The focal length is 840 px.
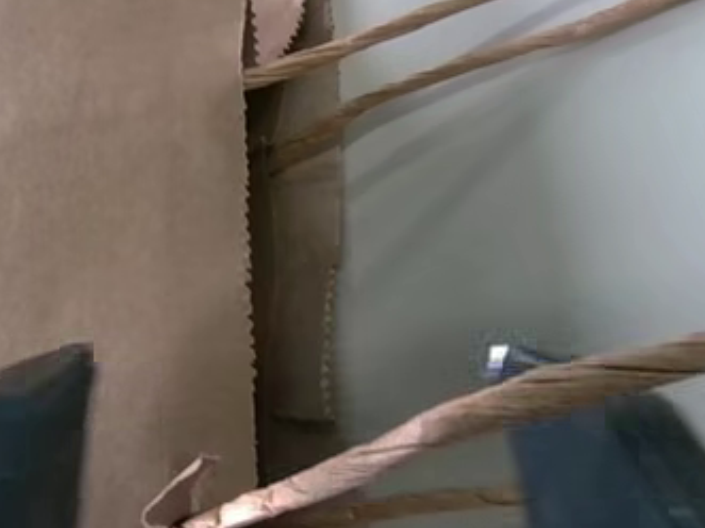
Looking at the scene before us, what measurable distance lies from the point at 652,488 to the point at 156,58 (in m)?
0.107

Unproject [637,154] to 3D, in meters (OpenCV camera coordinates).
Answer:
(0.039, -0.015, 0.125)

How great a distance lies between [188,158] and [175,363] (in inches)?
1.40

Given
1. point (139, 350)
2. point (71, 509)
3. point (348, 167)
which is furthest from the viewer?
point (348, 167)

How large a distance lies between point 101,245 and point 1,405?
0.055 m

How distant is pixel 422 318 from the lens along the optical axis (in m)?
0.138

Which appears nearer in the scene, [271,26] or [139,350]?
[139,350]

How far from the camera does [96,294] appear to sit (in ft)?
0.417

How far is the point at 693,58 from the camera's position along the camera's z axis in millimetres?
125

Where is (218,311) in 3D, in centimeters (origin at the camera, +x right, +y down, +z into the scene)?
(-2.0, 0.7, 12.4)

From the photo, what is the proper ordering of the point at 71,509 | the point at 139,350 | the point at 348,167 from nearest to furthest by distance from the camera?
1. the point at 71,509
2. the point at 139,350
3. the point at 348,167

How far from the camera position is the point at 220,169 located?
0.447ft

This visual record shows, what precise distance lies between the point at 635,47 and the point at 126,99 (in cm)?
8.0

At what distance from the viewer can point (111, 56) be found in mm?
147

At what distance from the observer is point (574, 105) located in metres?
0.134

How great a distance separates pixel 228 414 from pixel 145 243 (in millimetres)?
32

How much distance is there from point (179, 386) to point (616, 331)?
0.197ft

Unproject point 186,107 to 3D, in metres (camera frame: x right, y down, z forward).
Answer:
(-0.028, -0.026, 0.141)

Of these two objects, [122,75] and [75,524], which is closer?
[75,524]

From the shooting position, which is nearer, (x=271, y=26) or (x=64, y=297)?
(x=64, y=297)

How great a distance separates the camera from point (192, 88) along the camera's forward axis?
5.62 inches

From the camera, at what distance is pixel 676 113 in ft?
0.406

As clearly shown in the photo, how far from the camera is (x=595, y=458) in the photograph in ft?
0.282
